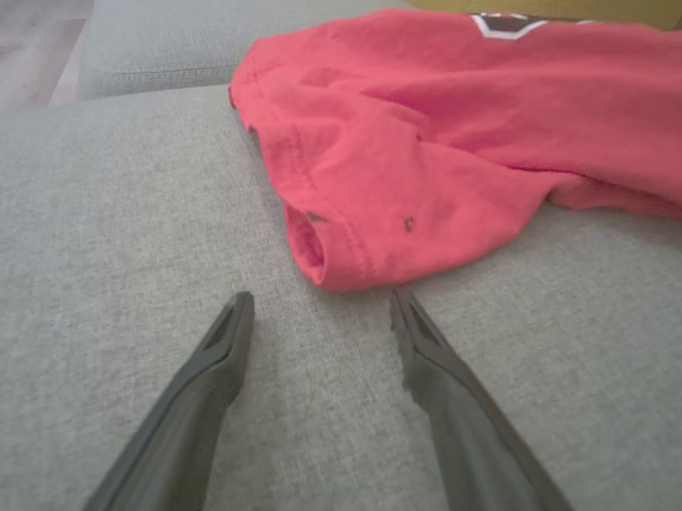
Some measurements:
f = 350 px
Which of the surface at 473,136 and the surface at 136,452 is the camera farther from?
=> The surface at 473,136
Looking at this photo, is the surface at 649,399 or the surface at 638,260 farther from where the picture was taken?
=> The surface at 638,260
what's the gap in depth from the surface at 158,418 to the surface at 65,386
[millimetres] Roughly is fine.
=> Approx. 24mm
